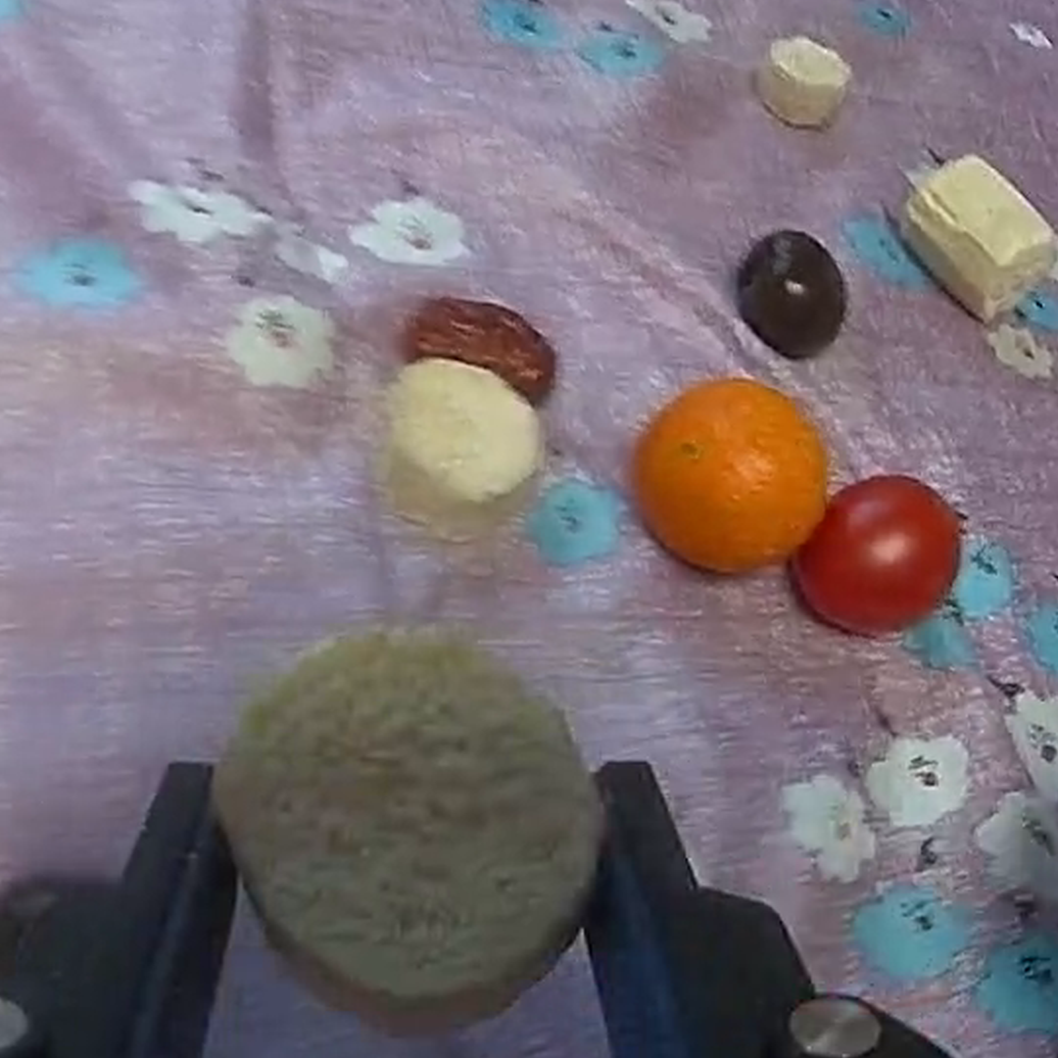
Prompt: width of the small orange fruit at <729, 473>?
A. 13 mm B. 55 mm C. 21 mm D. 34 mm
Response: D.

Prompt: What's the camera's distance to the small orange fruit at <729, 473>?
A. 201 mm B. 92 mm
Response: A.

